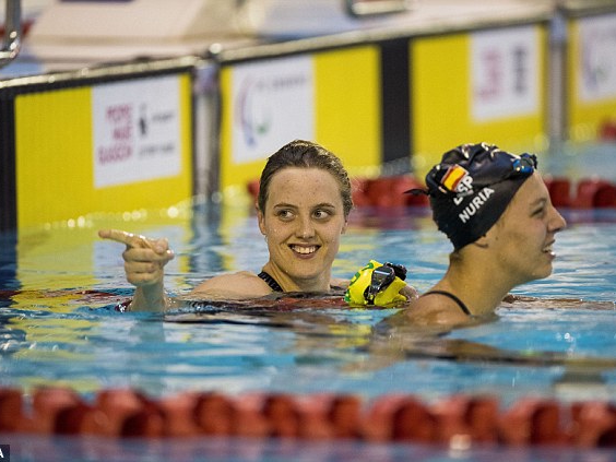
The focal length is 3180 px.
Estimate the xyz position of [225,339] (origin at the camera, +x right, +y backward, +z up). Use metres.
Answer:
(-0.28, -10.88, -0.37)

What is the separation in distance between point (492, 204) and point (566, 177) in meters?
11.8

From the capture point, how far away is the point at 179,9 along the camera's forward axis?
75.0 feet

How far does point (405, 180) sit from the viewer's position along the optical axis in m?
20.2

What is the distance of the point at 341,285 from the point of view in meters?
12.3

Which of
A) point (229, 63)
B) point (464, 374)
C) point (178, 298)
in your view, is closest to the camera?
point (464, 374)

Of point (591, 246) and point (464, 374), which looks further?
point (591, 246)

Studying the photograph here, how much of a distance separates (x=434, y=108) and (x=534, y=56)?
2.13 meters

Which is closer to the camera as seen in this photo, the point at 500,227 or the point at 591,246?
the point at 500,227

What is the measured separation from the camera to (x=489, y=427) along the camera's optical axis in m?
8.41

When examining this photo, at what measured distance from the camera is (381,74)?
23.5 metres

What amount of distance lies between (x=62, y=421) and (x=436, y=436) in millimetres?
1041

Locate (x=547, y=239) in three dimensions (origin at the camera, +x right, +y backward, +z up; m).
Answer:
(0.77, -10.14, -0.03)

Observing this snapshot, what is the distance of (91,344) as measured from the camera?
10892 mm

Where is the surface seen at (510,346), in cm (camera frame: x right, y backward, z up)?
(66, -1038, -38)

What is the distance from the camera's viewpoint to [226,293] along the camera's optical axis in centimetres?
1170

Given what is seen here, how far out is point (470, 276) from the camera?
10226mm

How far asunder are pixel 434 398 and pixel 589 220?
897 centimetres

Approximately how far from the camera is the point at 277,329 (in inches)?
432

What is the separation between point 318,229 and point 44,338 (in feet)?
3.42

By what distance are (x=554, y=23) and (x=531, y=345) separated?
652 inches

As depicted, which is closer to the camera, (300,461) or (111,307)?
(300,461)

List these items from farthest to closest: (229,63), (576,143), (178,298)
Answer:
1. (576,143)
2. (229,63)
3. (178,298)
